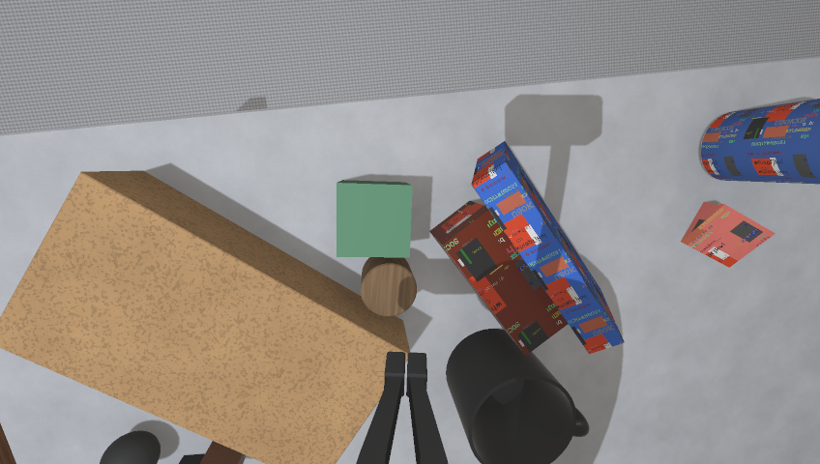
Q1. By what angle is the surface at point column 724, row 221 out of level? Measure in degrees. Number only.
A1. 25

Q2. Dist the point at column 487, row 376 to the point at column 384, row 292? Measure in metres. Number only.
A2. 0.110

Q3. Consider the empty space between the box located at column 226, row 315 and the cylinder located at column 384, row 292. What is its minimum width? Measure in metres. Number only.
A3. 0.007

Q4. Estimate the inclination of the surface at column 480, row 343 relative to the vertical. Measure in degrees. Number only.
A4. 0

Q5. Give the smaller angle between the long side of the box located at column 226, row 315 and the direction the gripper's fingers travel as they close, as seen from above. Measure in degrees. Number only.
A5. 32

